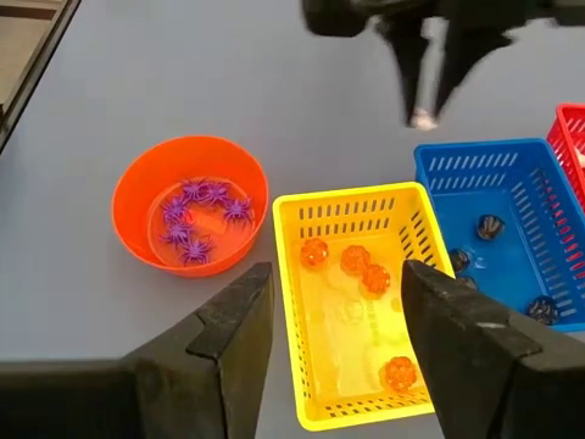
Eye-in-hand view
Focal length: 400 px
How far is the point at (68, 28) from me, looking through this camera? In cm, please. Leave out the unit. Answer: 46.7
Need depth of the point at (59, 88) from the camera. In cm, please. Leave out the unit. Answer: 41.9
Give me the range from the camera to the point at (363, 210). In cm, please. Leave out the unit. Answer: 30.5
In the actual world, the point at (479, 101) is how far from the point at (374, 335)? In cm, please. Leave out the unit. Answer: 27.6
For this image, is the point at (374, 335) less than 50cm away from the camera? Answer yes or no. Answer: yes
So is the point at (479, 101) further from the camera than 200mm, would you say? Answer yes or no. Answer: yes
